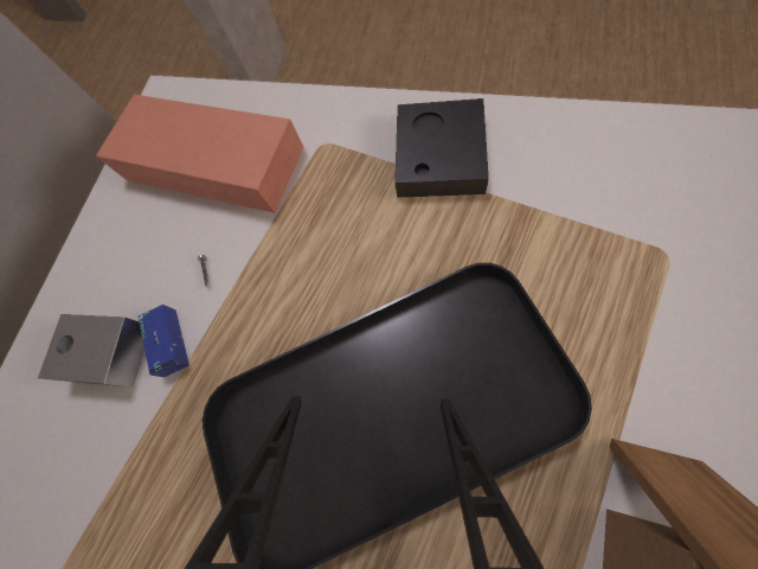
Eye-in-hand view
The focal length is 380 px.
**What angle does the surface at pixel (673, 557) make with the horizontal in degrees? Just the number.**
90

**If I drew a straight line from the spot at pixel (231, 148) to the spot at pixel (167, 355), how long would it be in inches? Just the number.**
7.4

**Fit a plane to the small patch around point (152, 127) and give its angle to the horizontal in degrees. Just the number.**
0

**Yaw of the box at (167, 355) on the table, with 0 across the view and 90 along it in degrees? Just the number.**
66

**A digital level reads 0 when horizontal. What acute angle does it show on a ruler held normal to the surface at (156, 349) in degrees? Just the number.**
90

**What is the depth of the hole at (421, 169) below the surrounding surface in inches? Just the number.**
0.3

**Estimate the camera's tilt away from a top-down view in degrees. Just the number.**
21

